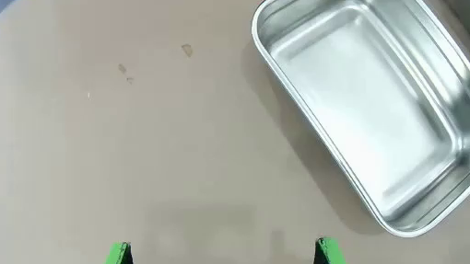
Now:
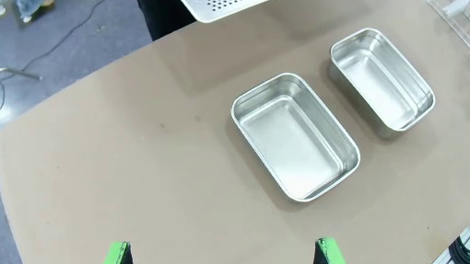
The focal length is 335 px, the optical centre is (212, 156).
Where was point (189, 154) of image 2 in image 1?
[172, 122]
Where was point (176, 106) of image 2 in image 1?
[147, 29]
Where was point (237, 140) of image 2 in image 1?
[265, 89]
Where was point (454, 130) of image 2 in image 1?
out of view
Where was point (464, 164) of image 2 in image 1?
out of view
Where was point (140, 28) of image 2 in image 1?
out of view
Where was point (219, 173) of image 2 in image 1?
[232, 158]
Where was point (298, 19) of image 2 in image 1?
out of view
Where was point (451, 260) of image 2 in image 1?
out of view
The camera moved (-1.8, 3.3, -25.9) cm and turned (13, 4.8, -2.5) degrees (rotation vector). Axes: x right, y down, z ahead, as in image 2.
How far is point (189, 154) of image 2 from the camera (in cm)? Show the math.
Same point in image 1: (172, 122)
Lens distortion: small
Corrected for the turn = (172, 122) rotated by (-13, -4.8, 2.5) degrees = (143, 196)
Shift in x = 143 - 189 = -46 px
Pixels from centre = 143 - 212 = -69 px
Depth = (focal length · move right - pixels from centre · move ahead) / shift = (335 · (-1.8) - (-69) · (-25.9)) / (-46) = (-603 - 1787.1) / (-46) = -2390.1 / (-46) = 52.0 cm
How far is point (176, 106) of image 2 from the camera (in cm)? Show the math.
Same point in image 1: (147, 29)
Lens distortion: too large to triangulate
Depth by eye ≈ 54.7 cm
